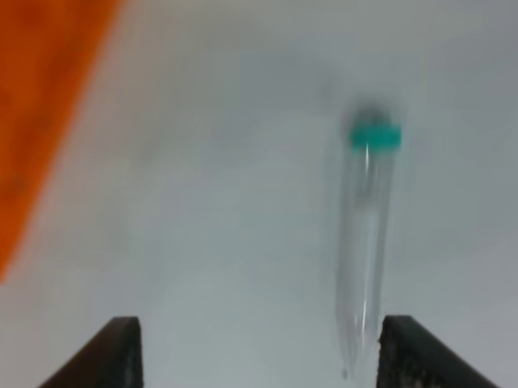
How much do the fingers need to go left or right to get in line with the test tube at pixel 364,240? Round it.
With respect to the gripper tips, the lateral displacement of the test tube at pixel 364,240 is 6 cm right.

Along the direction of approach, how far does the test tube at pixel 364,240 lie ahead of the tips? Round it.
The approach depth from the fingertips to the test tube at pixel 364,240 is about 13 cm.

